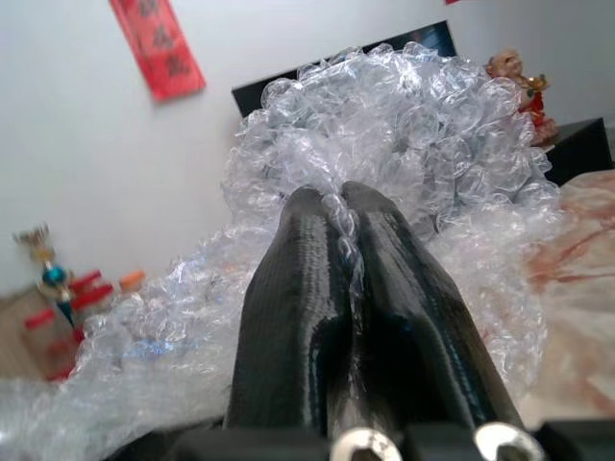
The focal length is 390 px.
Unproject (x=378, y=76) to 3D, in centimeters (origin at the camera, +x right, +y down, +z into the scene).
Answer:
(2.2, -4.7, 12.2)

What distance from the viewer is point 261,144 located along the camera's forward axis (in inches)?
4.82

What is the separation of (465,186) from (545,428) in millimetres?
75

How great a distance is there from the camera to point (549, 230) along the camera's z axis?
118 millimetres

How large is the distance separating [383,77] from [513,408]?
0.096 m

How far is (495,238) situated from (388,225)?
0.200 feet

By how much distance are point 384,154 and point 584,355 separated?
1.197 feet

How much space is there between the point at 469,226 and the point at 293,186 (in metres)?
0.056

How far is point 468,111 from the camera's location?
12.2cm

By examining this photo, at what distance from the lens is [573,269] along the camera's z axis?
506 mm

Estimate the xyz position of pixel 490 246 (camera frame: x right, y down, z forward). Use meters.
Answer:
(0.055, 0.006, 0.116)

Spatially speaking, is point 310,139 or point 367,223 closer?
point 367,223

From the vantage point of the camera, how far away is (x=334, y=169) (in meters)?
0.106

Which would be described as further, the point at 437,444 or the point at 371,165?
the point at 371,165

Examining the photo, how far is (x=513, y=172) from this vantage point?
0.403ft

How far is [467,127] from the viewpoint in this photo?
120 mm

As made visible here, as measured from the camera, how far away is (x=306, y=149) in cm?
11.0

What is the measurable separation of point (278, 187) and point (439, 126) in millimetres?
52

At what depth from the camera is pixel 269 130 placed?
124 mm

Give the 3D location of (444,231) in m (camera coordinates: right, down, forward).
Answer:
(0.042, 0.001, 0.120)
